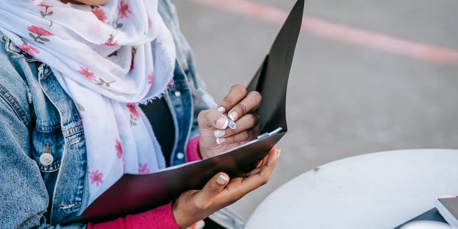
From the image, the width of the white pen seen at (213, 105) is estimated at 1.0 cm.
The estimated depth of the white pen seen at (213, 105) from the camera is 79.0 cm.
